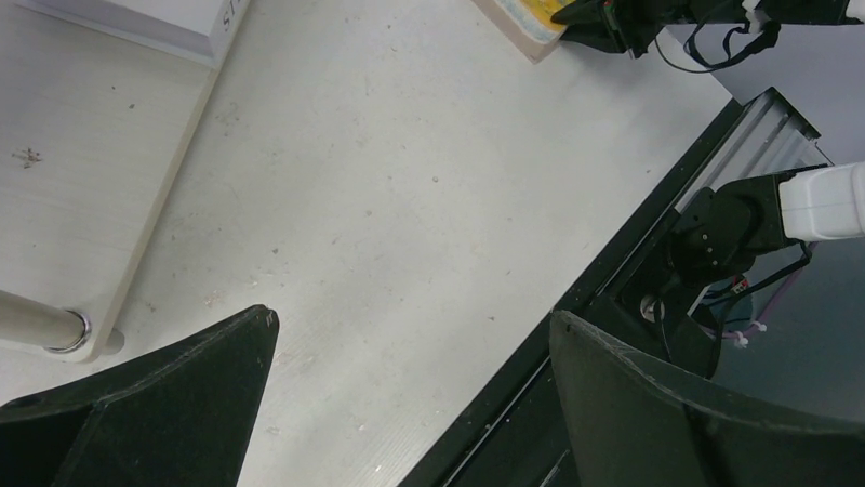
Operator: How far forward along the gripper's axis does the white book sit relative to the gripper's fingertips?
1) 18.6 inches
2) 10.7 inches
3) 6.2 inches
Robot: 2
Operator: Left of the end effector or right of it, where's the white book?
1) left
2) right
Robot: 1
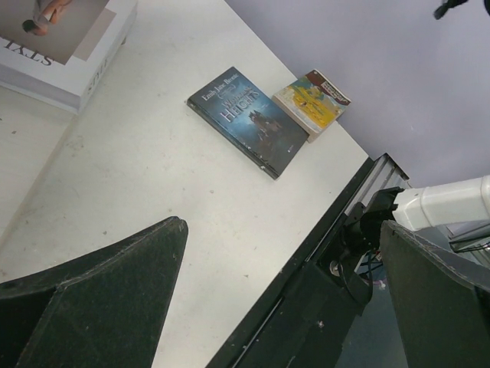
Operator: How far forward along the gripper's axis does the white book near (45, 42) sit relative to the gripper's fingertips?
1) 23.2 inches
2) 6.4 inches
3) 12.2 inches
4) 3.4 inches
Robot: 3
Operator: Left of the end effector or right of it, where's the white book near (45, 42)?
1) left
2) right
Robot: 1
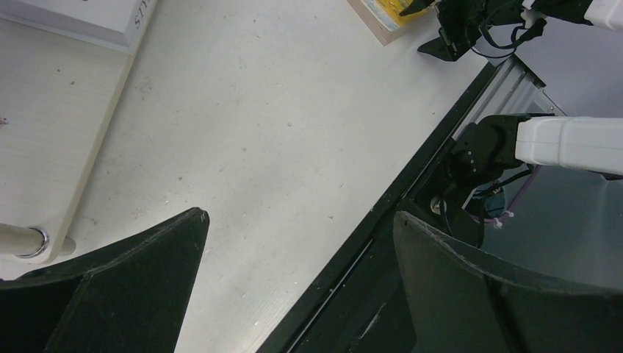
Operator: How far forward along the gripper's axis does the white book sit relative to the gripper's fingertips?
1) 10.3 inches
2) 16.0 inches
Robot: 1
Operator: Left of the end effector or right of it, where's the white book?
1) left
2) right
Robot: 1
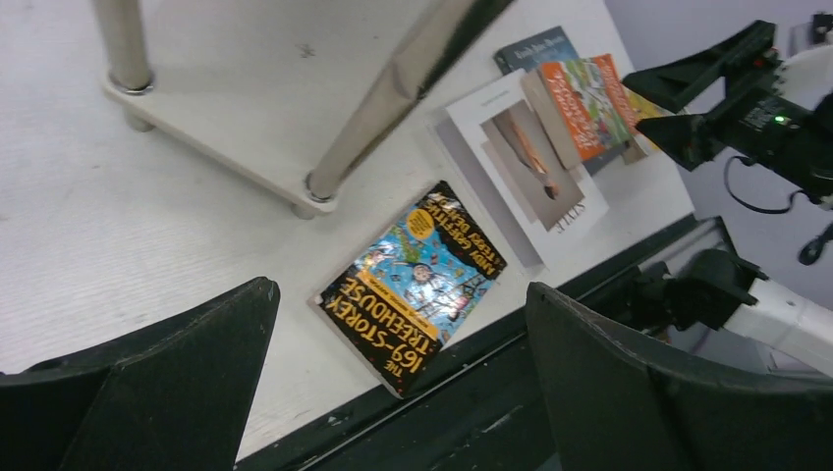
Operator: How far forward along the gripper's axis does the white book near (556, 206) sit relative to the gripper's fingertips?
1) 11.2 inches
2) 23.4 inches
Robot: 1
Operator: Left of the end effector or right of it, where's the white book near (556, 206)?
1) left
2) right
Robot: 2
